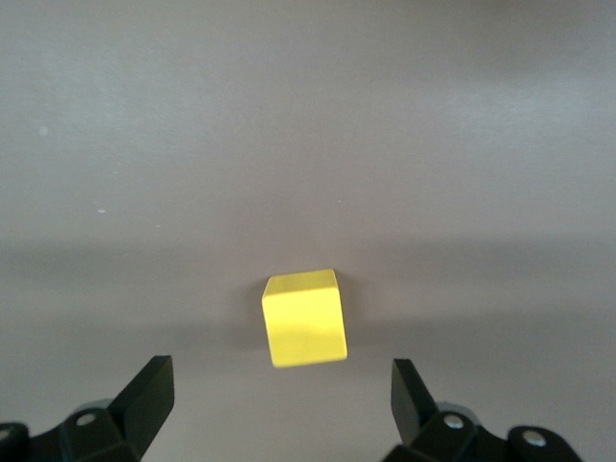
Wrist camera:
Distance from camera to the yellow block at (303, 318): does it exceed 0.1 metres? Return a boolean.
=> true
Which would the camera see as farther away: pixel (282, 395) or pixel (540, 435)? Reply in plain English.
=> Of pixel (282, 395) and pixel (540, 435), the more remote from the camera is pixel (282, 395).
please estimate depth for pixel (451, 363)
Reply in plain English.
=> In camera coordinates, pixel (451, 363) has a depth of 0.295 metres.
